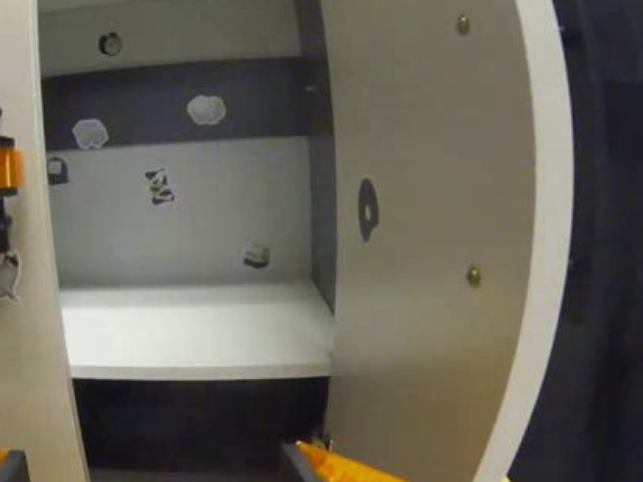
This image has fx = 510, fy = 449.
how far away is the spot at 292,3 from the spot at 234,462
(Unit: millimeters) 709mm
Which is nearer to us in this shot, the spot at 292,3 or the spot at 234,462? The spot at 234,462
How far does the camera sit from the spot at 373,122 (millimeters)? 307mm
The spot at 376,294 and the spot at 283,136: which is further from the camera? The spot at 283,136
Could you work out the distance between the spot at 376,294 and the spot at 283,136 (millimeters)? 438mm
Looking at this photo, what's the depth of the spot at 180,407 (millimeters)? 667mm
